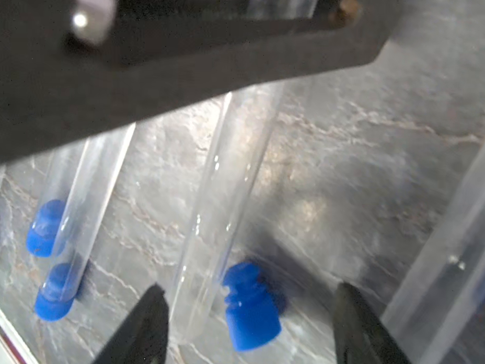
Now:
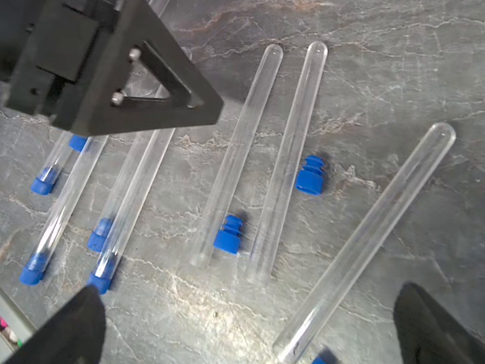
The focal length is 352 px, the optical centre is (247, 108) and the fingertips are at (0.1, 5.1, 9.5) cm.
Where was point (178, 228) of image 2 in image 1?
[175, 253]
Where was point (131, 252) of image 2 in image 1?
[102, 260]
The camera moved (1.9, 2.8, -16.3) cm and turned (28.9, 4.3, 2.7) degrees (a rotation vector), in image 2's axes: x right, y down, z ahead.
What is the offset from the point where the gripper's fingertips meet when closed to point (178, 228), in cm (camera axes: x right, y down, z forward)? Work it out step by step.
In image 1: (175, 253)
Lens distortion: small
Without the rotation = (175, 253) rotated by (-28.9, -4.3, -2.7) degrees = (120, 563)
Disparity in y = 563 - 228 = 335 px
Pixels from centre = 563 - 108 = 455 px
Depth = (focal length * move down - pixels from centre * move ahead) / disparity = (352 * 2.8 - 455 * (-16.3)) / 335 = (985.6 - (-7416.5)) / 335 = 8402.1 / 335 = 25.1 cm
Right of the camera ~ -4.9 cm
Down from the camera ~ 8.0 cm
Offset = (right, down, depth) - fingertips = (-4.9, 8.0, 25.1) - (0.1, 5.1, 9.5) = (-5.0, 2.9, 15.6) cm
Is that point where the fingertips would close? no
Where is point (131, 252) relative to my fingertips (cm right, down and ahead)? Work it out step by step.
In image 1: (102, 260)
Lens distortion: small
Without the rotation = (102, 260) rotated by (-28.9, -4.3, -2.7) degrees = (0, 595)
Disparity in y = 595 - 252 = 343 px
Pixels from centre = 595 - 108 = 487 px
Depth = (focal length * move down - pixels from centre * move ahead) / disparity = (352 * 2.8 - 487 * (-16.3)) / 343 = (985.6 - (-7938.1)) / 343 = 8923.7 / 343 = 26.0 cm
Right of the camera ~ -8.5 cm
Down from the camera ~ 9.9 cm
Offset = (right, down, depth) - fingertips = (-8.5, 9.9, 26.0) - (0.1, 5.1, 9.5) = (-8.6, 4.8, 16.5) cm
Is that point where the fingertips would close? no
